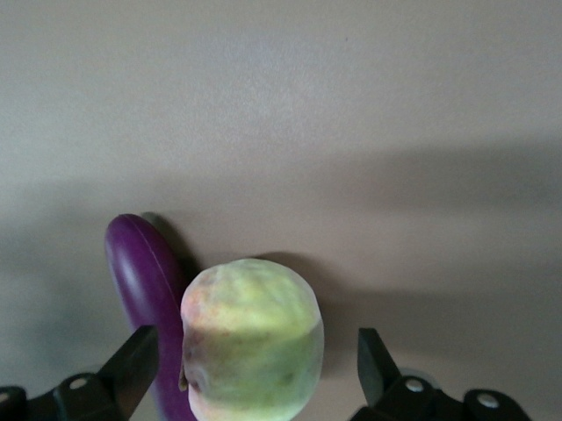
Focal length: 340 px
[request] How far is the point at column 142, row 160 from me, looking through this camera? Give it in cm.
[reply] The camera is separated from the point at column 142, row 160 by 20.7 centimetres.
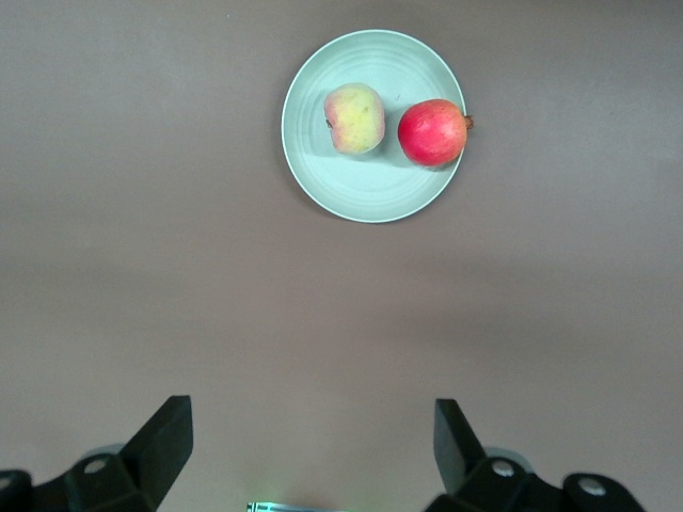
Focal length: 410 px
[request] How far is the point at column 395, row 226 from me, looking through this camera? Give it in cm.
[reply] The camera is separated from the point at column 395, row 226 by 55.5 centimetres.
